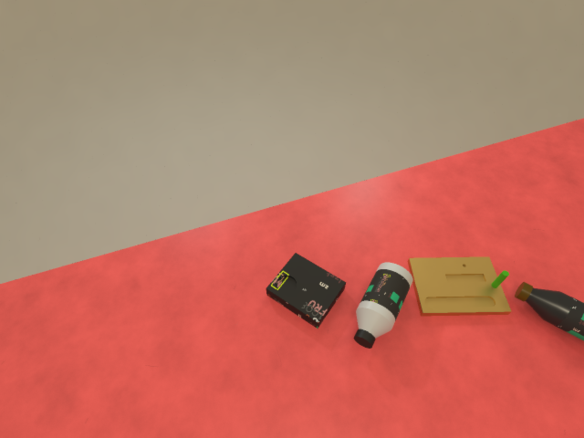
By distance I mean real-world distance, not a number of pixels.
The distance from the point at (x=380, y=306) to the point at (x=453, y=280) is 0.171m.
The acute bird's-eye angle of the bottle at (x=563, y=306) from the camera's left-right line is 35 degrees.
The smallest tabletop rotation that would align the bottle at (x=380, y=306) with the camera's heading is 32 degrees.
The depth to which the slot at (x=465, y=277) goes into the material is 0.004m.
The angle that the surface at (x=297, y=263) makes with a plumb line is 90 degrees.
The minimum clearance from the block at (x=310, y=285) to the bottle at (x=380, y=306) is 0.036m.
